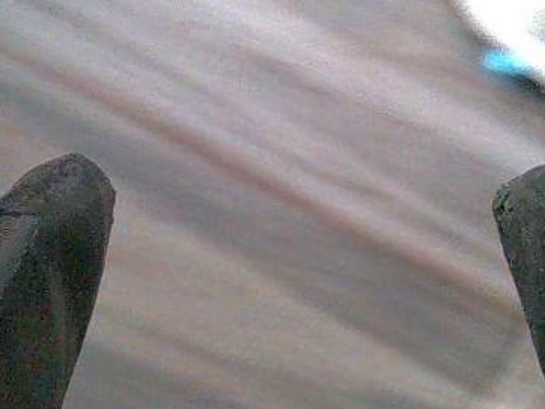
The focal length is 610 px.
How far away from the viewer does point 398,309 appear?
0.20 m

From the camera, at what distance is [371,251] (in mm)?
209

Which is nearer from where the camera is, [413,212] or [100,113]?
[100,113]

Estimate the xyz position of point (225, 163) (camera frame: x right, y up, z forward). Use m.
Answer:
(-0.016, 0.014, 0.206)

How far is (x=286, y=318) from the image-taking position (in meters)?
0.18

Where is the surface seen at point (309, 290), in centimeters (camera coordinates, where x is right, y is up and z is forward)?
(1.1, -2.6, 18.6)

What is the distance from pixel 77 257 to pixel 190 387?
76 mm

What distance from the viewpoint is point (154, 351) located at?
0.497 feet

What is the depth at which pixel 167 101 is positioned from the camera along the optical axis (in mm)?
213

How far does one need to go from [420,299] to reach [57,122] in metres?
0.13

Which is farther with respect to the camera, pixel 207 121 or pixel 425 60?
pixel 425 60

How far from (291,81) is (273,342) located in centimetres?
12.5

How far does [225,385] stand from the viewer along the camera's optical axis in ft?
0.51

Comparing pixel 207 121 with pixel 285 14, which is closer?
pixel 207 121

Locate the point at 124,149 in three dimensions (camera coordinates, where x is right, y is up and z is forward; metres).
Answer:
(-0.047, 0.018, 0.190)

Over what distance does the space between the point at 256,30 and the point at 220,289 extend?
0.14 m

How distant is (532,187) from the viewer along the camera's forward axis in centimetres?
9.3

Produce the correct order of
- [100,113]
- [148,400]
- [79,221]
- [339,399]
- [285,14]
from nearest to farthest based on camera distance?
[79,221] → [148,400] → [339,399] → [100,113] → [285,14]

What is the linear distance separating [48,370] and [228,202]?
121 mm

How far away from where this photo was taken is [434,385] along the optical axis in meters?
0.18

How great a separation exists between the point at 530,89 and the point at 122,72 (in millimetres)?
257

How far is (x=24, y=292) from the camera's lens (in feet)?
0.22

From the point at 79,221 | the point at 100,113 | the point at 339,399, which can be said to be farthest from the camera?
the point at 100,113
